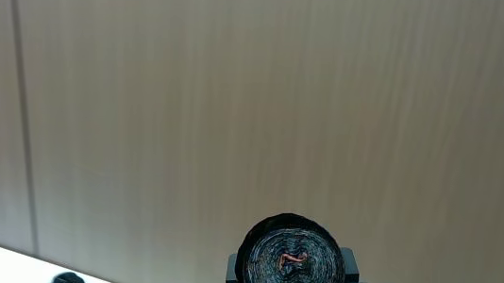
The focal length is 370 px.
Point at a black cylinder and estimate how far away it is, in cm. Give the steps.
Pixel: (289, 261)
Edges: (239, 282), (344, 273)
Apparent size = √((344 − 239)² + (282 − 273)²) = 105 px
True size ≈ 4.0 cm
Depth = focal length × true size ÷ apparent size = 370 × 4.0 ÷ 105 = 14.1 cm
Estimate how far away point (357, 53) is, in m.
0.416
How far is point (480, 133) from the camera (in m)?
0.399
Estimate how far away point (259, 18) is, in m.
0.438
